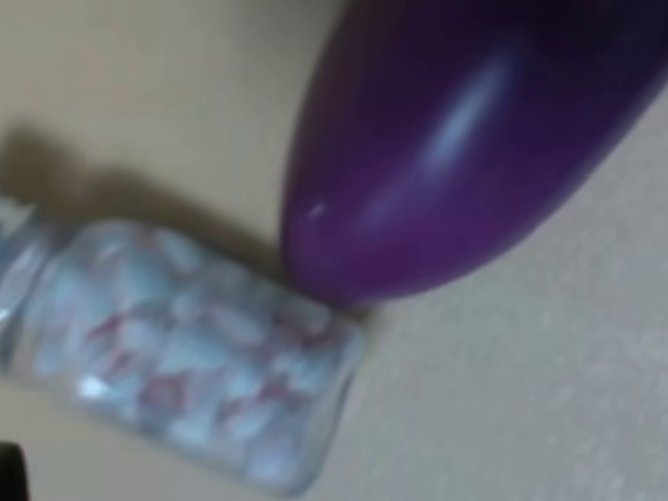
For my depth test, please say which of pixel (172, 91) and pixel (365, 157) is the farther object.

It's pixel (172, 91).

How far apart are pixel (355, 74) and the vial at (160, 352) in real space, point to point?

Roughly 6.3 cm.

Depth order question: does pixel (317, 500) come after pixel (525, 184) going away from the camera? Reply YES or NO.

YES

